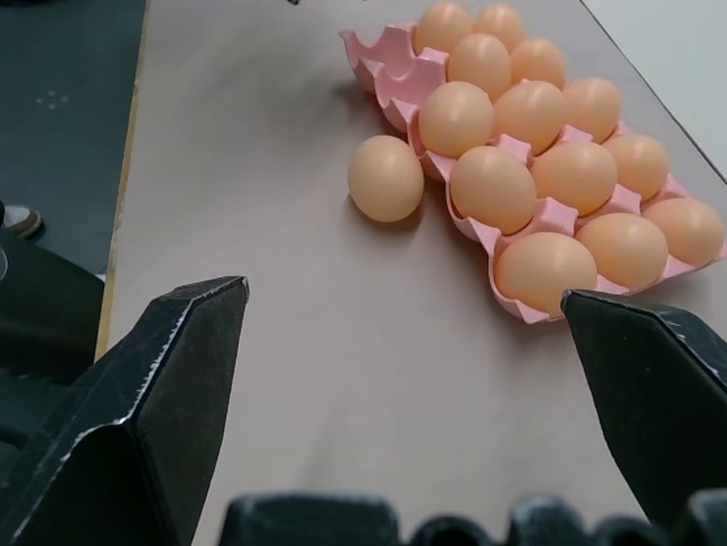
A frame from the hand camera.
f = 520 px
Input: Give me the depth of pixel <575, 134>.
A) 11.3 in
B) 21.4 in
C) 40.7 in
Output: A) 11.3 in
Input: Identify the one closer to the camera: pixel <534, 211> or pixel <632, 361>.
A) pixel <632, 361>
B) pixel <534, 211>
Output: A) pixel <632, 361>
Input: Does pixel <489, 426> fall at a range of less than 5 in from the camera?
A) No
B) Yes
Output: A) No
